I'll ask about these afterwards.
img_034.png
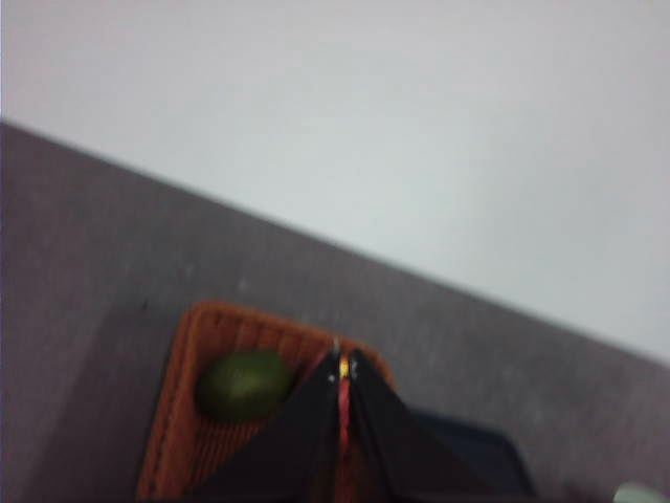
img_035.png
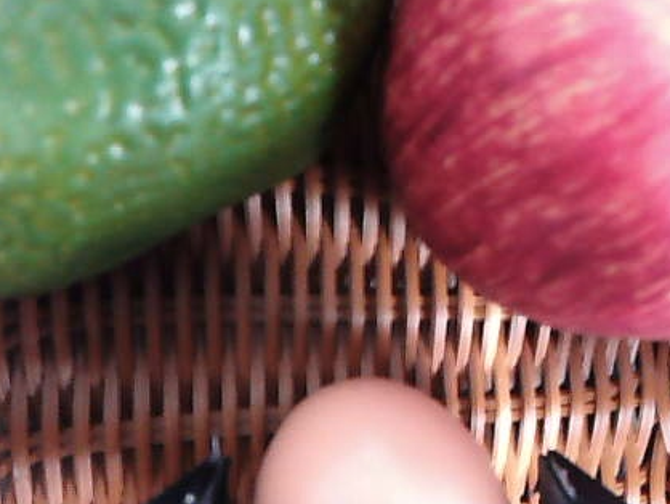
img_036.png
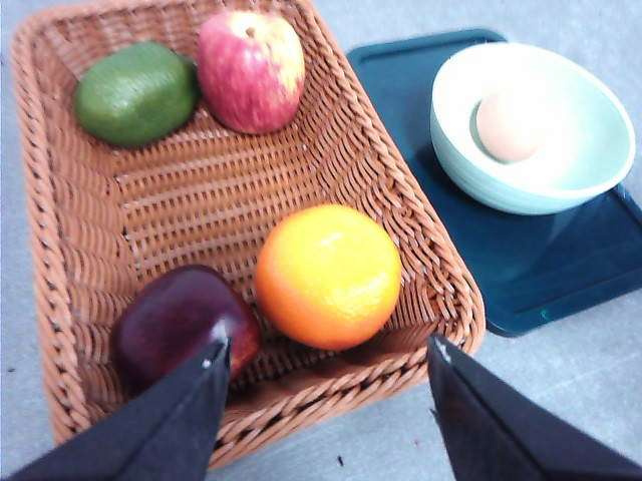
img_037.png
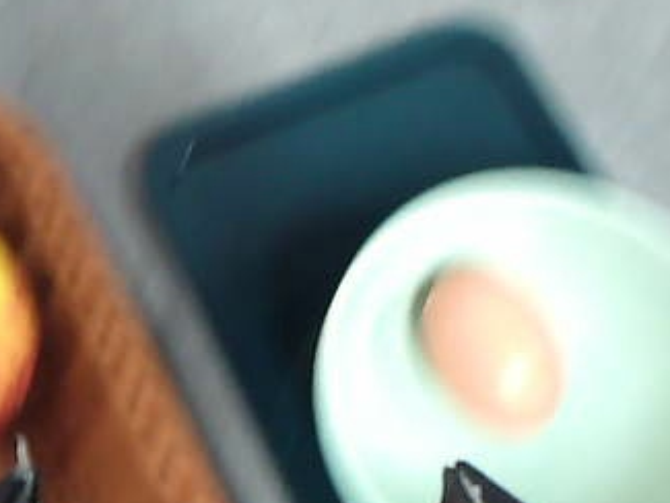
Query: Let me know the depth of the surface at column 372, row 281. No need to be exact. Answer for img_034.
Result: 74cm.
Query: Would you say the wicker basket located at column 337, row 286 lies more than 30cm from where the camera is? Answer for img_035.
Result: No.
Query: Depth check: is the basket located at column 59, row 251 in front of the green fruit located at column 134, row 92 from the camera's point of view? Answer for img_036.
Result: Yes.
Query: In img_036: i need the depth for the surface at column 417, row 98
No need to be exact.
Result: 39cm.
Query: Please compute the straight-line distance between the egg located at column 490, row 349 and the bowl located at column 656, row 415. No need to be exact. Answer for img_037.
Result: 6cm.
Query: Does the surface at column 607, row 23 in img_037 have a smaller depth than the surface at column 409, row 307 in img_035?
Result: No.
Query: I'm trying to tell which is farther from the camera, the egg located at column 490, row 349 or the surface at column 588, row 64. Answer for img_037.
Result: The surface at column 588, row 64.
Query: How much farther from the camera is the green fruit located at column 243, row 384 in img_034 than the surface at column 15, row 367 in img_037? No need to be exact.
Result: 9cm.
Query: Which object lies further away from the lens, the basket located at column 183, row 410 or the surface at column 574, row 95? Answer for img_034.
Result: The surface at column 574, row 95.
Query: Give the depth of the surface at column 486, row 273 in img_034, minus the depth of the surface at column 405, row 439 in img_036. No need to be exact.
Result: 60cm.
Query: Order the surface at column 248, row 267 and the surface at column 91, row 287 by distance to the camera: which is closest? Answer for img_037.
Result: The surface at column 91, row 287.
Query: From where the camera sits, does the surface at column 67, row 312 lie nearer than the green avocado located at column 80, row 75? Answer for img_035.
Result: No.
